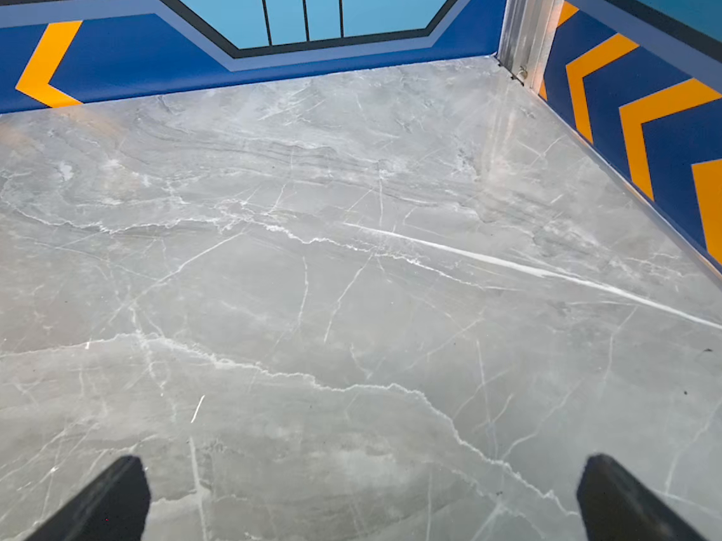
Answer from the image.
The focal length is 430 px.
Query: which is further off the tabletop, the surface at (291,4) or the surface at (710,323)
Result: The surface at (291,4) is higher.
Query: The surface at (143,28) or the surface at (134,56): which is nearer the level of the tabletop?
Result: It's the surface at (134,56).
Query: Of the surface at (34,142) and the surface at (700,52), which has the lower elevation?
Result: The surface at (34,142) is lower.
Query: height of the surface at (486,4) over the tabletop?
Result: It's 31 millimeters up.
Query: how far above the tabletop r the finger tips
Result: I'd estimate 84 millimeters.
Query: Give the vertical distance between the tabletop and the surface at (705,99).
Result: Its height is 39 millimeters.
